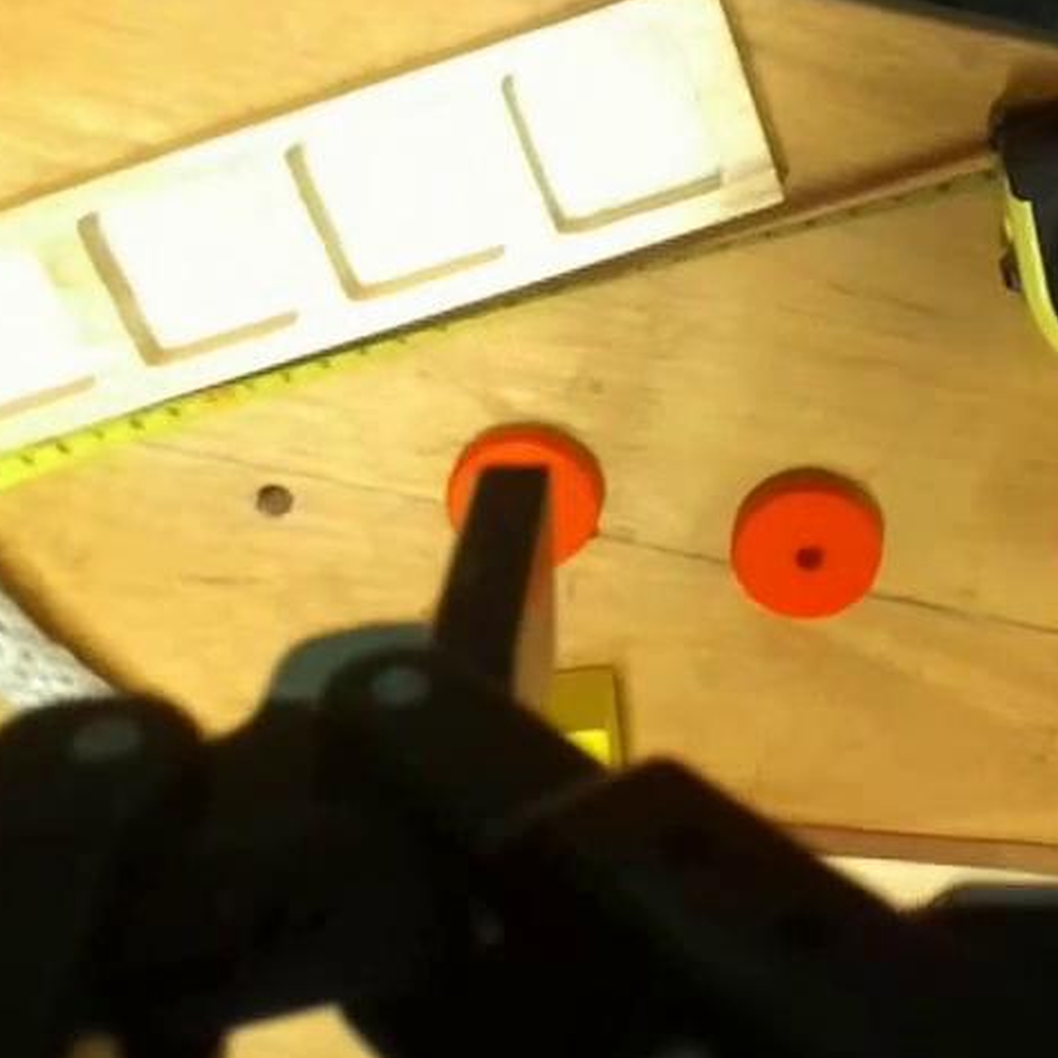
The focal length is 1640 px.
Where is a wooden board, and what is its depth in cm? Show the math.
Location: (297, 229)
Edges: (264, 119), (339, 349)
Apparent span = sqrt((339 - 264)^2 + (349 - 119)^2) = 242 px
Real span: about 5.5 cm
Distance from the camera = focal length * real span / apparent span = 1640 * 5.5 / 242 = 37.3 cm
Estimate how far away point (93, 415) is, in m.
0.385
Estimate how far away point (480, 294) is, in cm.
37.3
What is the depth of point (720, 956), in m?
0.081
